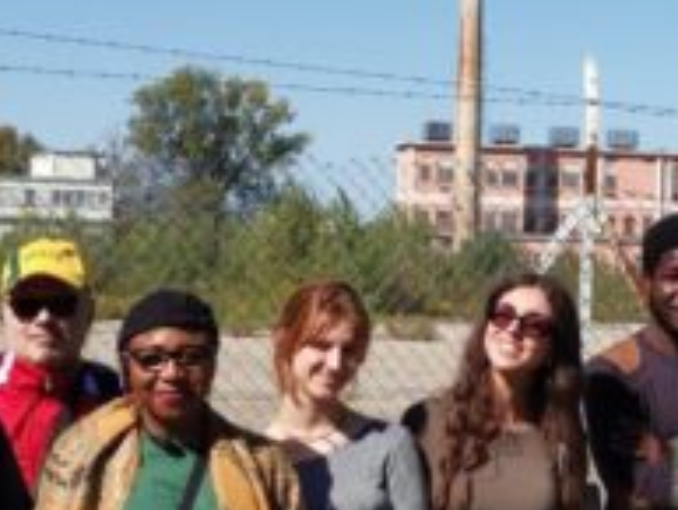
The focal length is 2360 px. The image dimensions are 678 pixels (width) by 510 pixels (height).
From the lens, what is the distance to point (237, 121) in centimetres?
6819

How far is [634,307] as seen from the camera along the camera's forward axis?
7945 mm

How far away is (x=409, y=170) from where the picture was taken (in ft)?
26.8

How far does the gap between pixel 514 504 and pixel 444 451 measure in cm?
18

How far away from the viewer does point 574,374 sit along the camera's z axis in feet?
15.4

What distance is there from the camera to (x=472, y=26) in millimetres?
36080

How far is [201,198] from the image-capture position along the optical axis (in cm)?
736

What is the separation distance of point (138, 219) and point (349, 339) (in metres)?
2.83

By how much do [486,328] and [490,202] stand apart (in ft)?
17.2

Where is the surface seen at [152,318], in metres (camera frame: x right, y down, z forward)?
(-0.33, 0.11, 4.28)

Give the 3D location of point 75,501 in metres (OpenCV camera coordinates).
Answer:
(-0.45, 0.43, 4.20)

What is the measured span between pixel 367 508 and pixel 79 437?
1.82ft

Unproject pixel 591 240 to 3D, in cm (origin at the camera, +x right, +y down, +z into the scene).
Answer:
(83, -5, 772)

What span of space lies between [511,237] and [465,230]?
0.17 metres

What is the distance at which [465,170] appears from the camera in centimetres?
823

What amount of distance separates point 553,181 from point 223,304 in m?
3.12

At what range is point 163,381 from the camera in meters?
4.27

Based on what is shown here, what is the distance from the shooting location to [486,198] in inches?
378
